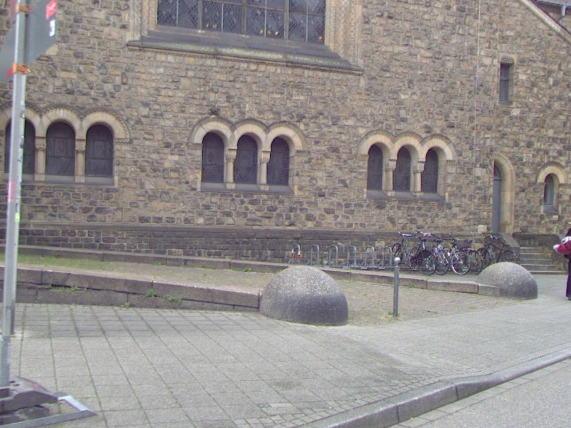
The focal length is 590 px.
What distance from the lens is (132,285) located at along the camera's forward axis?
840 cm

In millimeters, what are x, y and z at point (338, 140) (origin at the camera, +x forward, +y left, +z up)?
(18142, -1524, 2126)

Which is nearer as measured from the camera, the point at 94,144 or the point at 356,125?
the point at 94,144

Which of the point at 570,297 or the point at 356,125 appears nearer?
the point at 570,297

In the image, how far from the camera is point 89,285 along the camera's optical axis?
8268mm

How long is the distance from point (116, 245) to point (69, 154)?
2.69 meters

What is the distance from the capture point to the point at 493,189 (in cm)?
2044

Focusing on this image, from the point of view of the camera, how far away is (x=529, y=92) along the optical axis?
2233cm

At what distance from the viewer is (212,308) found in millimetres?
8552

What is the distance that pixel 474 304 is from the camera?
38.6ft

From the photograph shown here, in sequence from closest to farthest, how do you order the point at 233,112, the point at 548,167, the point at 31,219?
the point at 31,219 < the point at 233,112 < the point at 548,167

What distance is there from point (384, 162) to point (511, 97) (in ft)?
20.3

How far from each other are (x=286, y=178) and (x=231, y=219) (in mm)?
2278

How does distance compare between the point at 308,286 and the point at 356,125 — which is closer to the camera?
the point at 308,286

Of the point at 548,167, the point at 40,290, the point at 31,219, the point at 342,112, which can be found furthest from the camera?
the point at 548,167

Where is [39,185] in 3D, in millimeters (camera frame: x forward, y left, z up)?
(14592, 6388, 727)

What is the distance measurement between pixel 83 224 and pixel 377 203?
888 cm

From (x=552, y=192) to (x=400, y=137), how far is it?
308 inches

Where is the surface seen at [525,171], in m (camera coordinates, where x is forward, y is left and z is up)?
(22.28, -8.35, 1.40)

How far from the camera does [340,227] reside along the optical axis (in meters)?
18.1

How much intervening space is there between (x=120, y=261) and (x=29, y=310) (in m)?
5.95

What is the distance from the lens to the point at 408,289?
42.9ft

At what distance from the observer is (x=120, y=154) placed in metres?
15.5
